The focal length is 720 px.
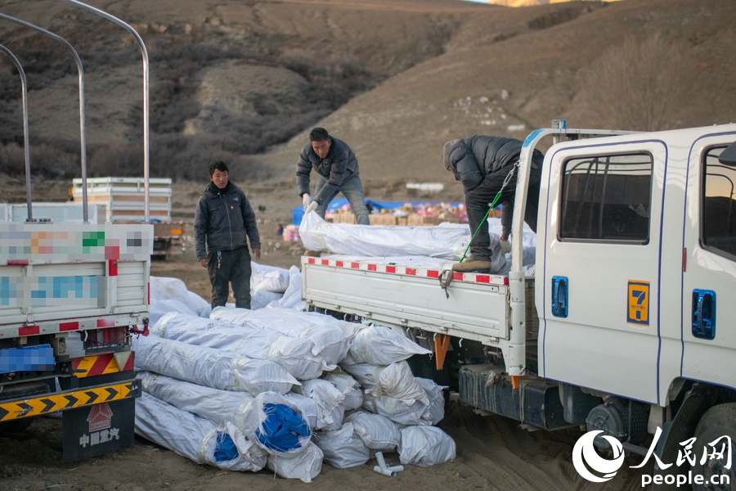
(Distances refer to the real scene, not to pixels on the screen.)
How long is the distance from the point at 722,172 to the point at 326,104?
59379mm

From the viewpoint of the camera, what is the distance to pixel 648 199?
164 inches

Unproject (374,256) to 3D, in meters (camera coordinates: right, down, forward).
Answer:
(0.06, 0.10, 6.76)

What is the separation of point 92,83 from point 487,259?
2132 inches

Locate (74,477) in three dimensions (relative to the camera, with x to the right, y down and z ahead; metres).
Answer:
(-1.89, 1.49, 4.65)

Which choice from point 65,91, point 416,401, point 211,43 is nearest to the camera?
point 416,401

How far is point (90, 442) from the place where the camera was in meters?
4.91

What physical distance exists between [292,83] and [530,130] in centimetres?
2837

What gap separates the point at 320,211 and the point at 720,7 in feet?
162

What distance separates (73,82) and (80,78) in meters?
51.2

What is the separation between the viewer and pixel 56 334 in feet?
15.0

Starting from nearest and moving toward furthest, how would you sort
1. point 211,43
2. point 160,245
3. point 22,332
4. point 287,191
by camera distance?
point 22,332 → point 160,245 → point 287,191 → point 211,43

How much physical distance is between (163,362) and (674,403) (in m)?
3.72

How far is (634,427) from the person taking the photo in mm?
4293

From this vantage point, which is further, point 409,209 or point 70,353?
point 409,209

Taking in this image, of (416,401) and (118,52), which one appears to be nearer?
(416,401)

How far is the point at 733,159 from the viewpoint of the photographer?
354cm

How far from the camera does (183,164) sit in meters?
40.1

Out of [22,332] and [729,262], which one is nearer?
[729,262]

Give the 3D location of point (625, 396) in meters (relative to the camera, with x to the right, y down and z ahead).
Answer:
(1.50, 0.88, 4.21)

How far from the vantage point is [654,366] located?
4043 millimetres

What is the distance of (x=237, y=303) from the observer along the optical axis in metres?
8.13

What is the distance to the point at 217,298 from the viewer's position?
26.0 feet
